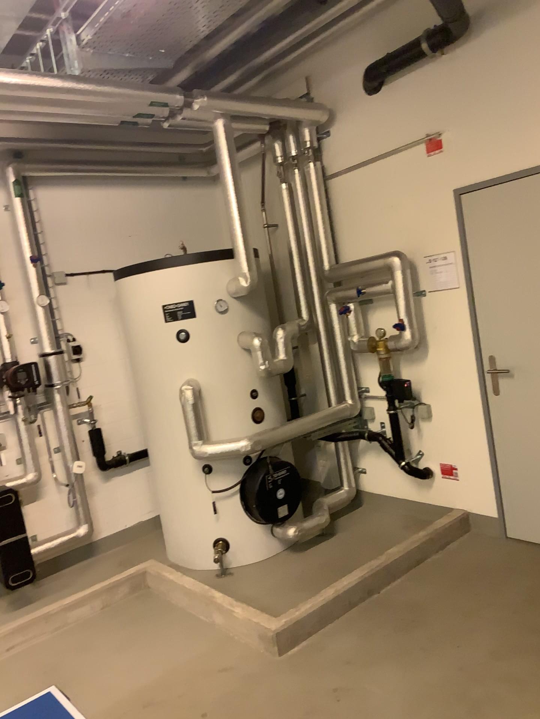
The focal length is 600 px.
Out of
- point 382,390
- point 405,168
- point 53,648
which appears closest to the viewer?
point 53,648

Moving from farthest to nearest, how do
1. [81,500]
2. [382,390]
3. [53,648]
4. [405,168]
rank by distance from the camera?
1. [81,500]
2. [382,390]
3. [405,168]
4. [53,648]

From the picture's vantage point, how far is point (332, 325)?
13.7ft

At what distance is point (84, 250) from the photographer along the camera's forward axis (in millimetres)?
4359

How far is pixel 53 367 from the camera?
4078mm

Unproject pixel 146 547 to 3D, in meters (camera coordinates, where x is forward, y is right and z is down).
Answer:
(4.26, -0.87, 1.40)

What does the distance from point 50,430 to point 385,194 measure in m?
2.68

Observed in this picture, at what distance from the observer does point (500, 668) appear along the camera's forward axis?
240cm

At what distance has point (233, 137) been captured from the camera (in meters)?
4.52

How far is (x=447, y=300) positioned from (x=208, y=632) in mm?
2234

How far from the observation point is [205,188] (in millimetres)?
4973

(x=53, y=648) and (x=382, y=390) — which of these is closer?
(x=53, y=648)

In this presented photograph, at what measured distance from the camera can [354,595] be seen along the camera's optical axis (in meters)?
3.08

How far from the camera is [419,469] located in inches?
156

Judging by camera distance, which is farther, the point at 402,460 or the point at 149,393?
the point at 402,460

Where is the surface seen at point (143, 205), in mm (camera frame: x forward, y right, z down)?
(4676, -977, -1146)

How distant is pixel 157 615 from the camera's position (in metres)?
3.26

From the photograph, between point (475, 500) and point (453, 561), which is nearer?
point (453, 561)

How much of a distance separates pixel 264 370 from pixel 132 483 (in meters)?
1.51

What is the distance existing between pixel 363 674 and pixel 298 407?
2.23 m

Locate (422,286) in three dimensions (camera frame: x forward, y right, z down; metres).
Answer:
(3.62, 0.93, -0.39)

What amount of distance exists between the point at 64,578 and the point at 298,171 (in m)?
3.07

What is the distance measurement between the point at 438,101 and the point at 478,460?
208cm
